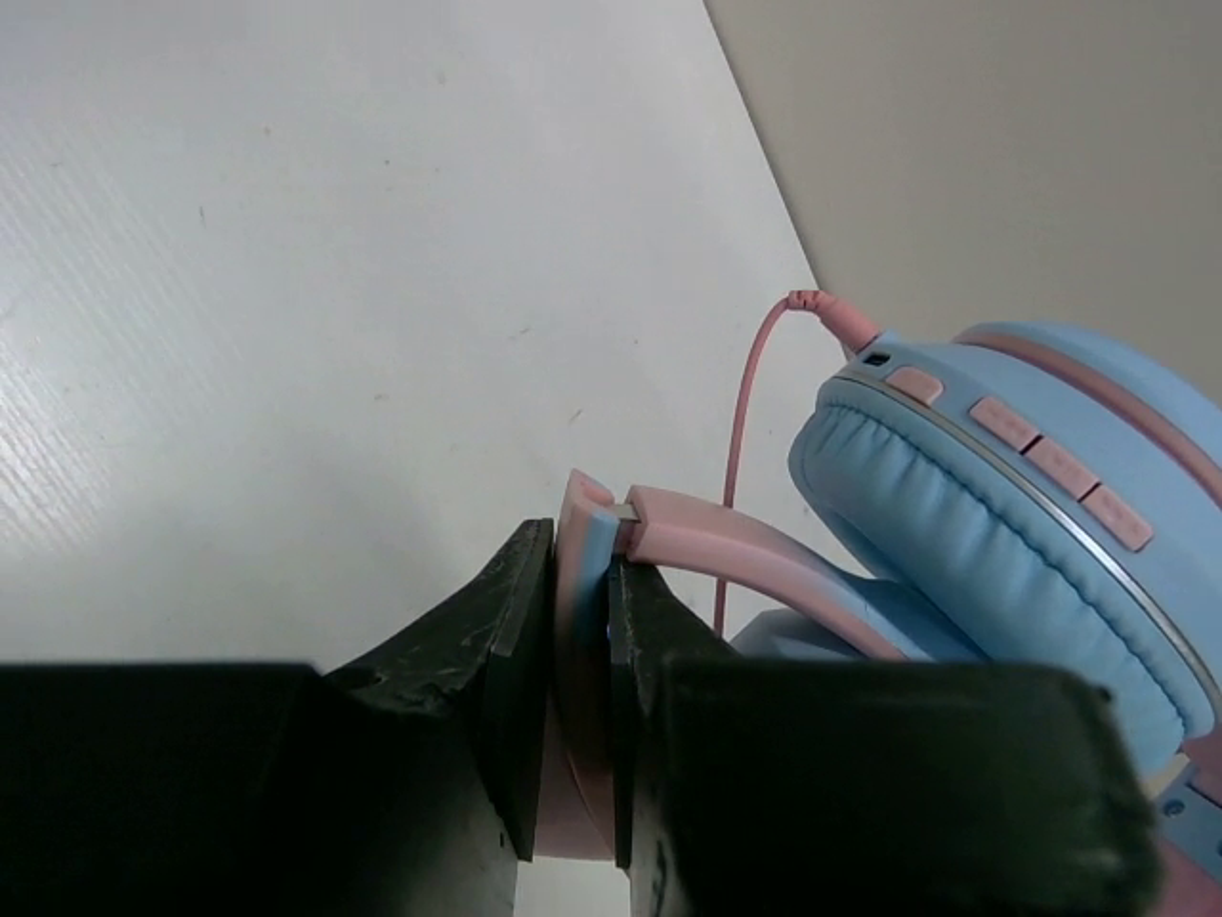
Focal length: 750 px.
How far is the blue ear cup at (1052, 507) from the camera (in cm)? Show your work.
Physical size ≈ 4.0 cm
Edge pixels: (963, 630), (1117, 419)
Size in the image = √((1117 − 963)² + (630 − 419)²) = 261 px
Depth = focal length × physical size / size in the image = 750 × 4.0 / 261 = 11.5 cm
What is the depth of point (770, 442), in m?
0.63
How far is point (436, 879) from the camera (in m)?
0.07
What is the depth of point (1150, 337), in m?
0.54
